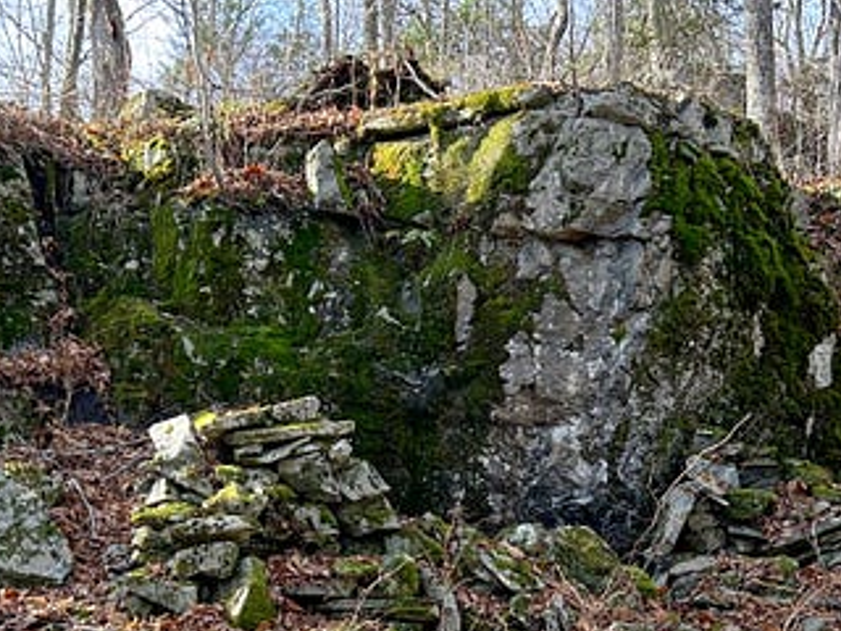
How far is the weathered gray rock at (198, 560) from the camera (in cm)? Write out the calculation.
Edge pixels: (165, 561), (238, 561)
True span ~ 35.0 cm
Apparent span = 238 - 165 = 73 px
Focal length ~ 990 px
Depth = focal length * true span / apparent span = 990 * 35.0 / 73 = 474.7 cm
